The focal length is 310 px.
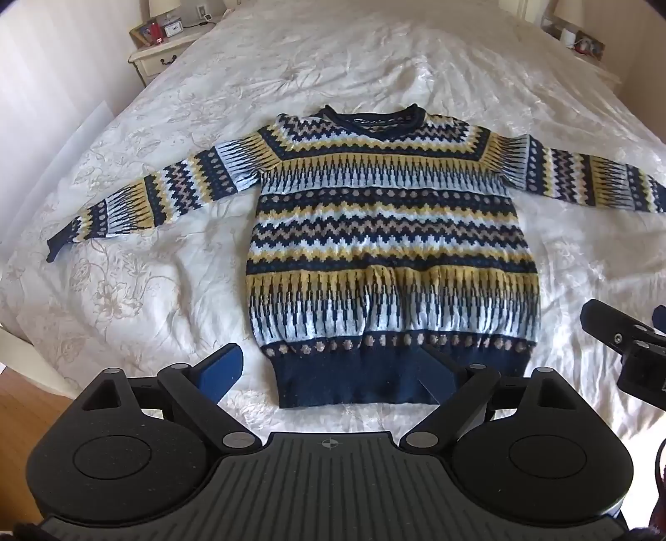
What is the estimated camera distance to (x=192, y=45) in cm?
83.8

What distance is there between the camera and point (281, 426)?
327 mm

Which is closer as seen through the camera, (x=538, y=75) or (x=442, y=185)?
(x=442, y=185)

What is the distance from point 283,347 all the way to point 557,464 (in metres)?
0.320

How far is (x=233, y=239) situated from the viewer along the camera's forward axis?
16.45 inches

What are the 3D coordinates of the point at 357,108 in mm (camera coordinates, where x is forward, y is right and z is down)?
(553, 56, -335)

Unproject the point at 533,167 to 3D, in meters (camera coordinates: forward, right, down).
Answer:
(0.435, 0.359, -0.193)

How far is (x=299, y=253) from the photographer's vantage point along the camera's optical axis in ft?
1.270

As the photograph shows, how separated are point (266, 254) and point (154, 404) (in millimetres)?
316

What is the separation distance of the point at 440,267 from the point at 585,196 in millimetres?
341

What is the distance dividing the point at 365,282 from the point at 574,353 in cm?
30.8

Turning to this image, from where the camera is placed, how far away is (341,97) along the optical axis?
57.8cm

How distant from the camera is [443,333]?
1.093ft

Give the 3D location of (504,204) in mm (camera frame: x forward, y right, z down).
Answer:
(412, 269, -111)

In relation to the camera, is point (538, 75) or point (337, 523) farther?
point (538, 75)

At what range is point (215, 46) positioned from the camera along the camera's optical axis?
2.596ft

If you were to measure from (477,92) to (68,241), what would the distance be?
90.8 centimetres

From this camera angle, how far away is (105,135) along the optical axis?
0.561 m

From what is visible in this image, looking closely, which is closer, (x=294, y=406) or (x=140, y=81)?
(x=294, y=406)

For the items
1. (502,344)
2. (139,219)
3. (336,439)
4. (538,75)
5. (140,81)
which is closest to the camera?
(336,439)

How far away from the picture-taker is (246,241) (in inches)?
16.30

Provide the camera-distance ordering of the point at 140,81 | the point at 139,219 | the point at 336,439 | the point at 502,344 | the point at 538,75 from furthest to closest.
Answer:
the point at 140,81
the point at 538,75
the point at 139,219
the point at 502,344
the point at 336,439

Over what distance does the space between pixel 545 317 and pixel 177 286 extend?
1.604 ft
